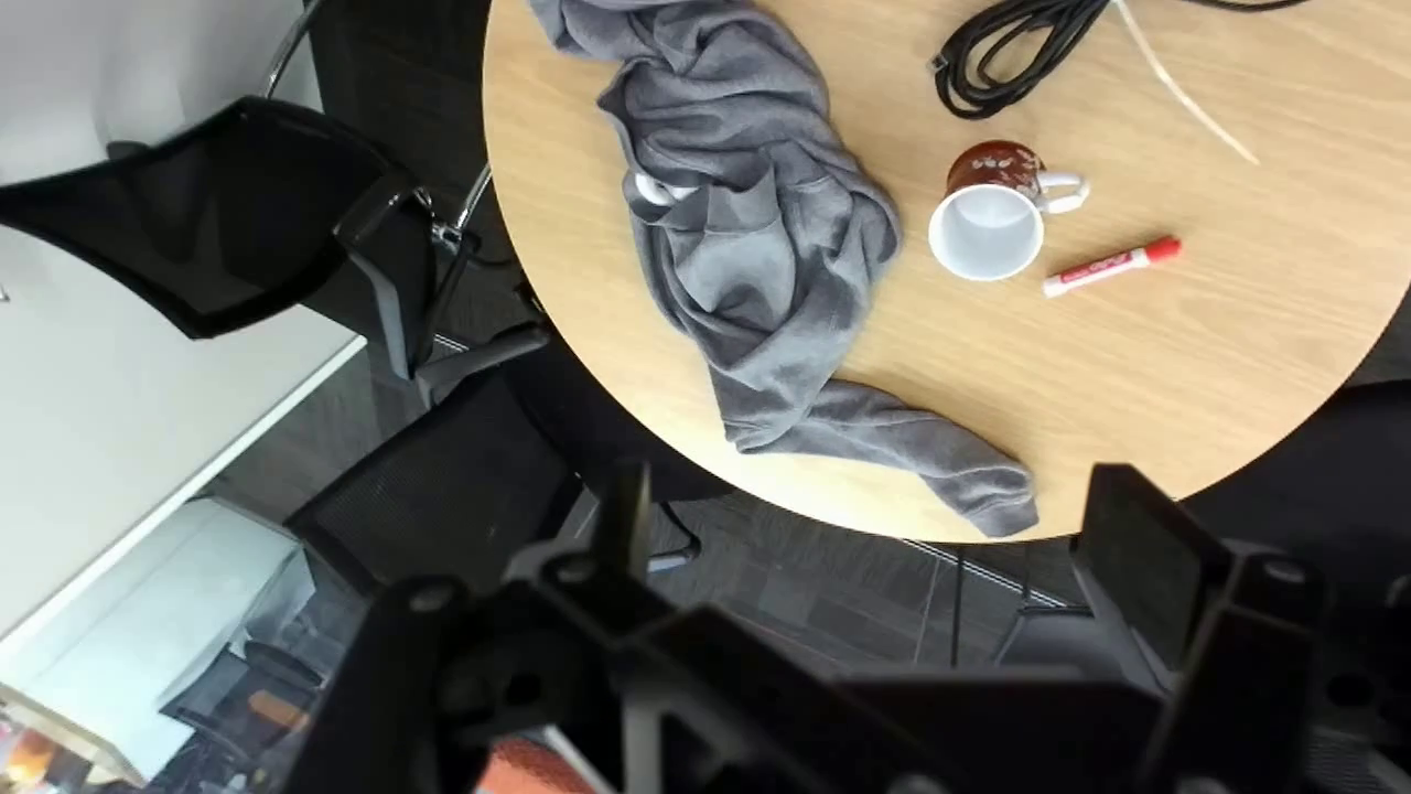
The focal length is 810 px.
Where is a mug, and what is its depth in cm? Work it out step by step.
Location: (987, 218)
Edge pixels: (966, 278), (1034, 154)
Apparent size = sqrt((1034 - 966)^2 + (278 - 154)^2) = 141 px
True size ≈ 12.2 cm
Distance from the camera = focal length * true size / apparent size = 810 * 12.2 / 141 = 70.1 cm
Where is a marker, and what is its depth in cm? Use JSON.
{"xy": [1163, 249], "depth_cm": 73.2}
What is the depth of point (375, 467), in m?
1.29
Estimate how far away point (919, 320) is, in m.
0.88
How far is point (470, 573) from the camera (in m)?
1.39
